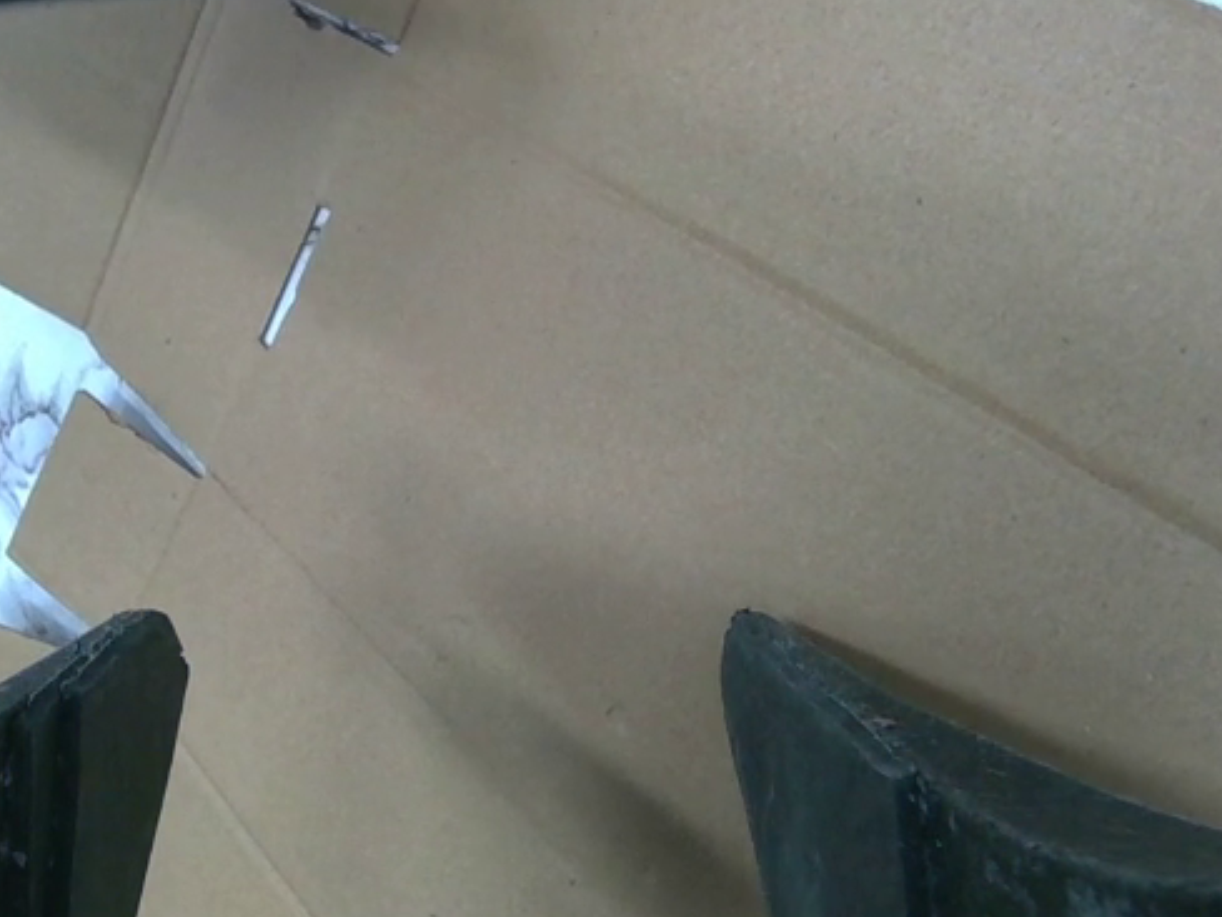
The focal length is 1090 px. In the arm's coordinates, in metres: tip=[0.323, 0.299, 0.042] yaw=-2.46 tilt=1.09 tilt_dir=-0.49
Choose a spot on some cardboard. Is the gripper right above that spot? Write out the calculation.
Cardboard: pixel (920, 301)
Spot straight below the gripper: (565, 628)
Offset right in the image: about 0.057 m
Offset up in the image: about 0.042 m
Image right, in the arm's axes = (cos(yaw), sin(yaw)) = (cos(-2.46), sin(-2.46)) = (-0.777, -0.630)
Image up, in the arm's axes = (-sin(yaw), cos(yaw)) = (0.630, -0.777)
Move = offset right * image right + offset up * image up = 0.057 * (-0.777, -0.630) + 0.042 * (0.630, -0.777) = (-0.018, -0.069) m
New position = tip + move = (0.323, 0.299) + (-0.018, -0.069) = (0.305, 0.230) m
Distance to move = sqrt((-0.018)^2 + (-0.069)^2) = 0.071 m
Lined up (within 0.02 m)? 0.071 >= 0.02, so no
